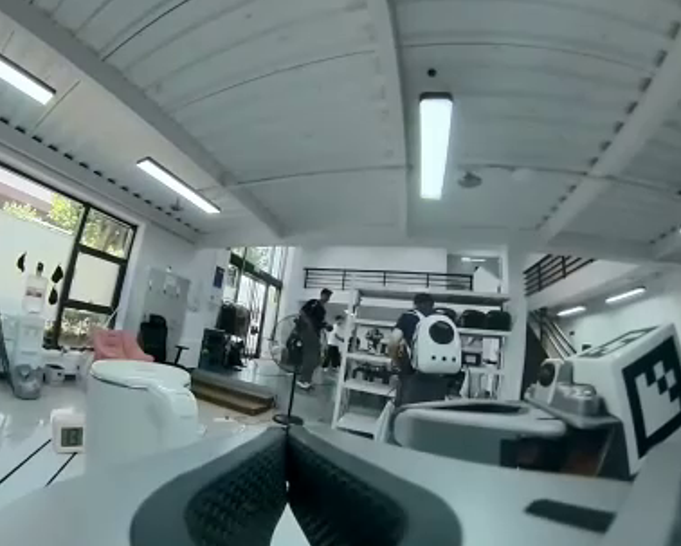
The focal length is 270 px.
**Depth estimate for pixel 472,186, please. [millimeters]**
The camera is 2253 mm from pixel 472,186.

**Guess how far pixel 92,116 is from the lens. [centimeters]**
Pixel 92,116 sits about 177.7 cm away.

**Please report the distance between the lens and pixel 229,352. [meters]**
The camera is 5.024 m from pixel 229,352.

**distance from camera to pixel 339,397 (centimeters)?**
It's about 298.9 cm away.

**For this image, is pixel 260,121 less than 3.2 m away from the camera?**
yes

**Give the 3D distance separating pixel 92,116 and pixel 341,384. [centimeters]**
Just about 393.6 cm.

